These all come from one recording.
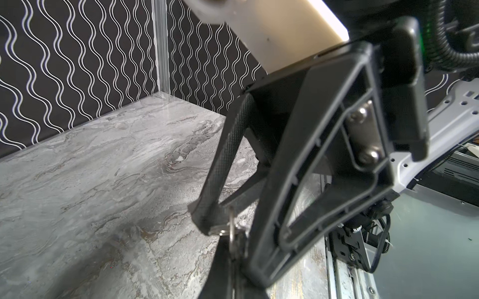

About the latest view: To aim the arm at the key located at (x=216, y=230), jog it 9 mm left and 9 mm up.
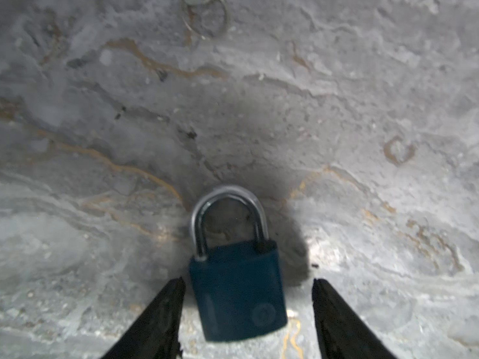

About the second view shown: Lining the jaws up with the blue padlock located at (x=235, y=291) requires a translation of 5 mm left and 8 mm up.
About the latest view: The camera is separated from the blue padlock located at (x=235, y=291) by 87 mm.
